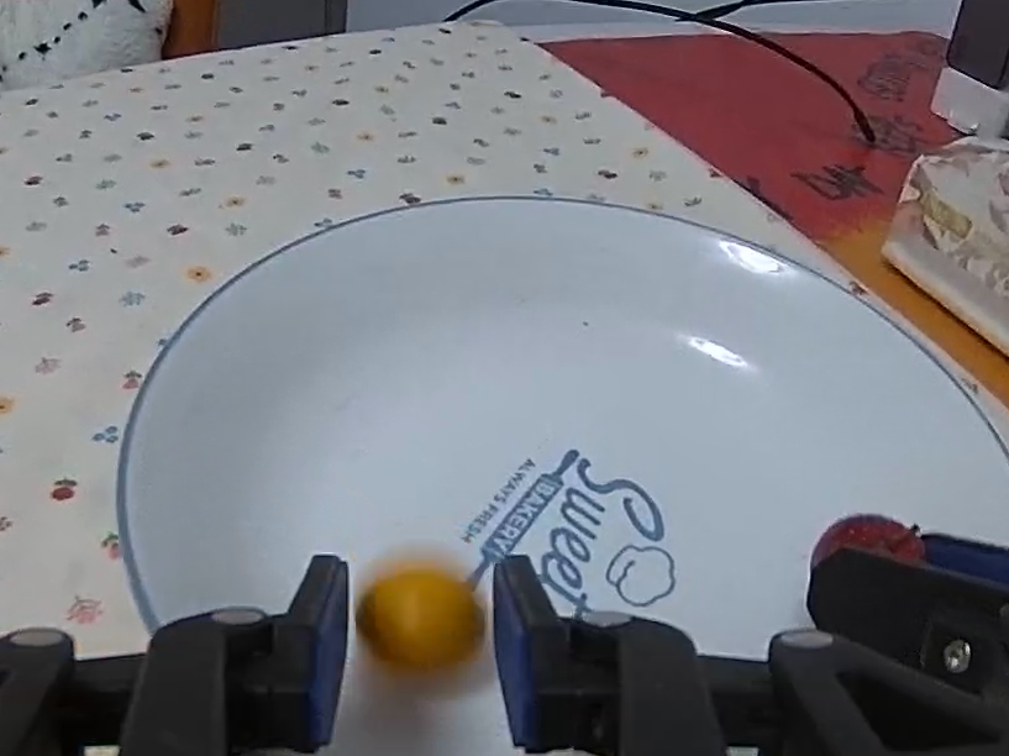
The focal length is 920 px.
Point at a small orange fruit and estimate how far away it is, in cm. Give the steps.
Location: (418, 618)
Edge pixels: (419, 563), (419, 671)
Size in the image = 671 - 563 = 108 px
Real size ≈ 1.7 cm
Distance from the camera = focal length × real size / size in the image = 920 × 1.7 / 108 = 14.5 cm
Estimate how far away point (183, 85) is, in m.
0.417
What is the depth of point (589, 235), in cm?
26.1
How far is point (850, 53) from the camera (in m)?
0.574
